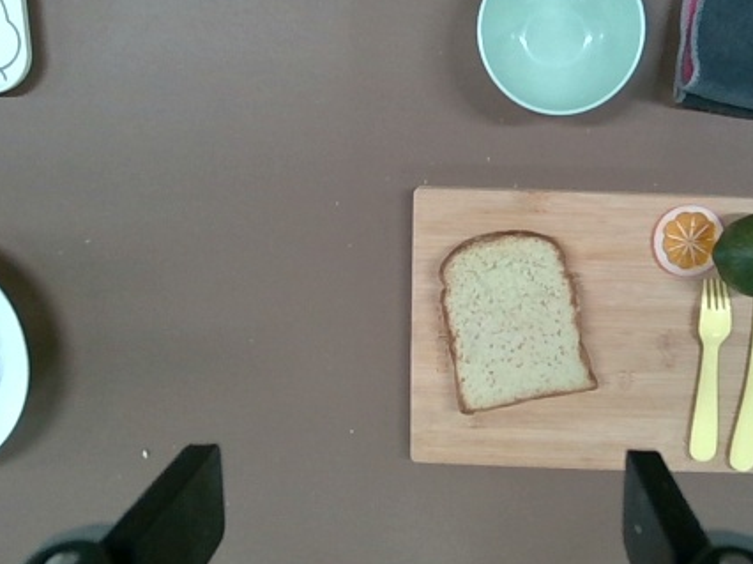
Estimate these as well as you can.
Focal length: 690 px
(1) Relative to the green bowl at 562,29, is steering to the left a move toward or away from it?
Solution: Away from
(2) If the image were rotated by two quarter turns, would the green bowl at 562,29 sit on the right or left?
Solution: Left
